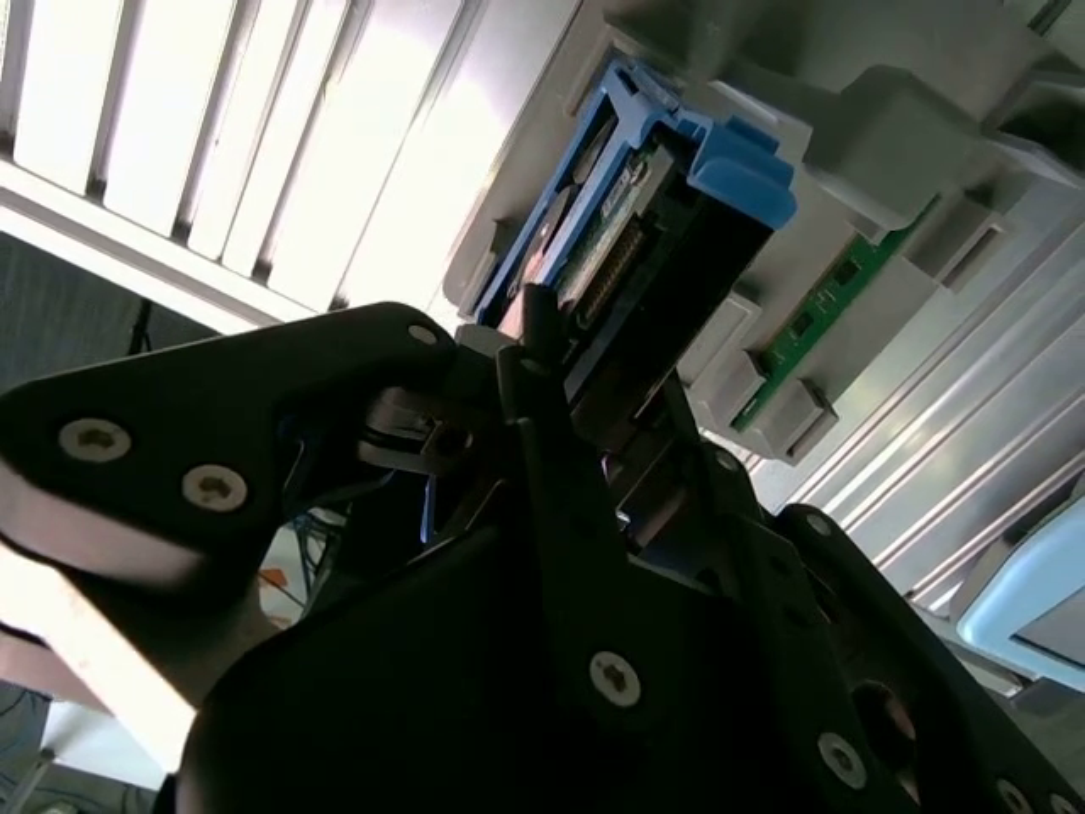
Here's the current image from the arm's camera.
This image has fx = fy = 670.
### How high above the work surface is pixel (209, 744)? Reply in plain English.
Its height is 27.8 centimeters.

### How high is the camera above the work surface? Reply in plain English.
It's 30.8 centimeters up.

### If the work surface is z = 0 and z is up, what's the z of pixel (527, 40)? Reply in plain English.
Its height is 0.0 centimeters.

